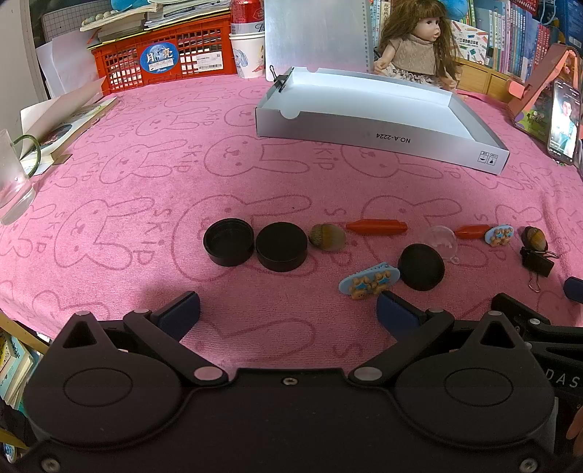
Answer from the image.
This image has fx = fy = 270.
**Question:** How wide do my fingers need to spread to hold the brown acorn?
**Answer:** 0.025 m

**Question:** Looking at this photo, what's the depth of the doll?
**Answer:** 0.419 m

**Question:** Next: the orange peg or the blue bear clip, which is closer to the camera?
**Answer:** the blue bear clip

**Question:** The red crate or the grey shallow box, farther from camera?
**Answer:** the red crate

